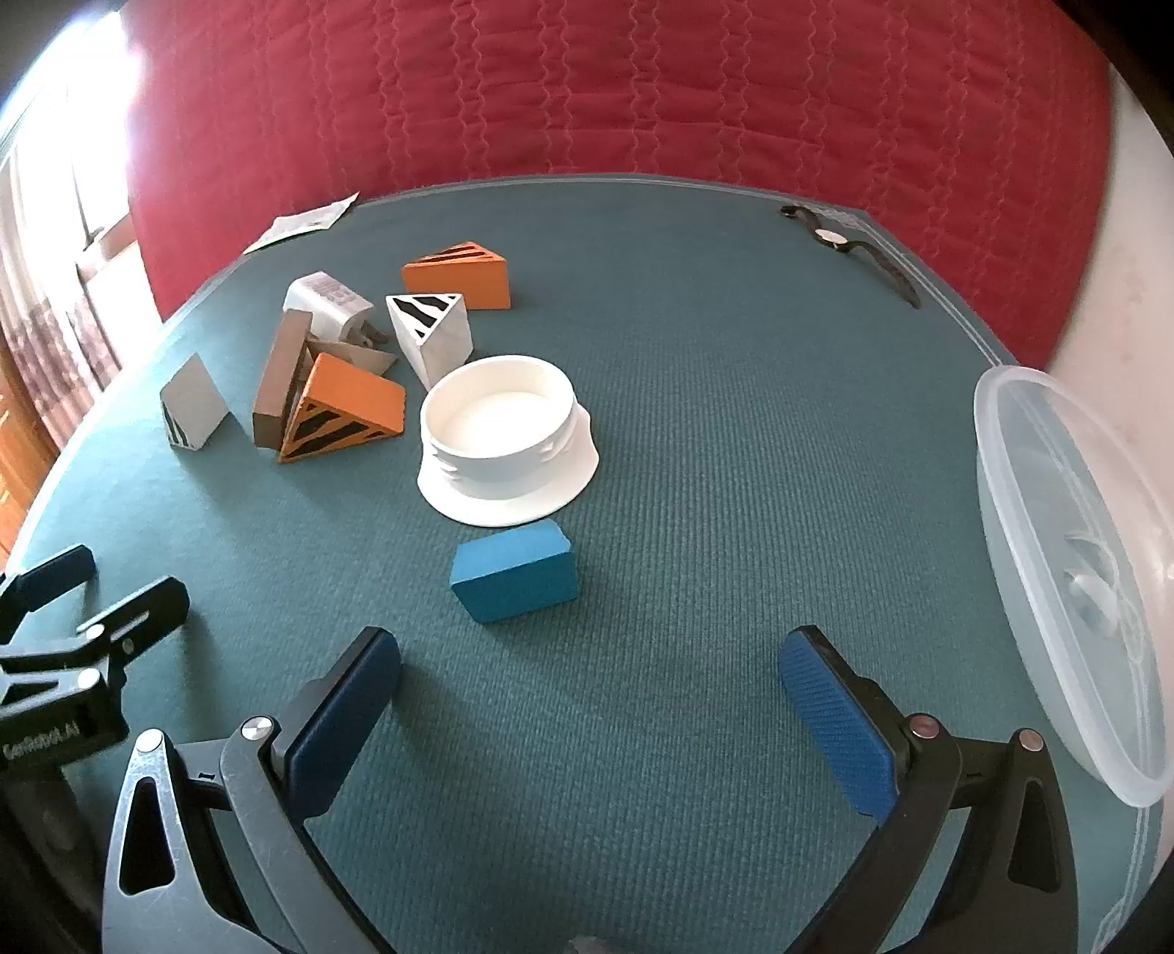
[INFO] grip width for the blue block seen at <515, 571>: 1.2 inches
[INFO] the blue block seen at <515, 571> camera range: 4.2 inches
